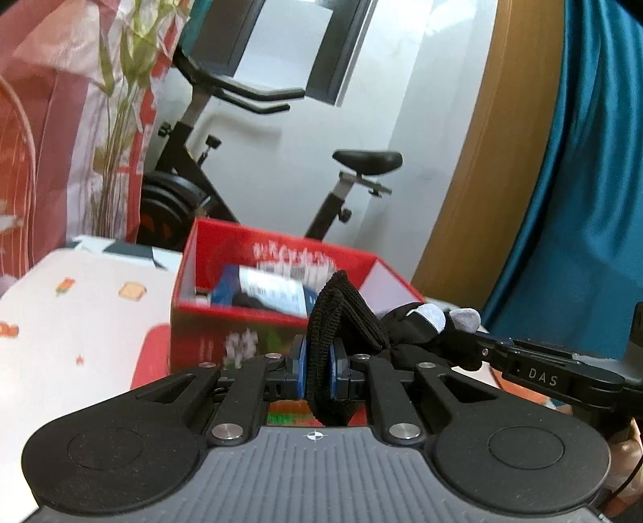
> For my depth test, please say which of the black glove at (x=345, y=317) and the white patterned tablecloth at (x=80, y=322) is the farther object.
A. the black glove
B. the white patterned tablecloth
B
> I need the actual distance from the point at (x=171, y=138) to the white patterned tablecloth at (x=80, y=322), not the on-screen one.
A. 137 centimetres
B. 250 centimetres
C. 75 centimetres
C
> How far back from the lens is the point at (x=337, y=42)?
A. 114 centimetres
B. 490 centimetres
C. 236 centimetres
A
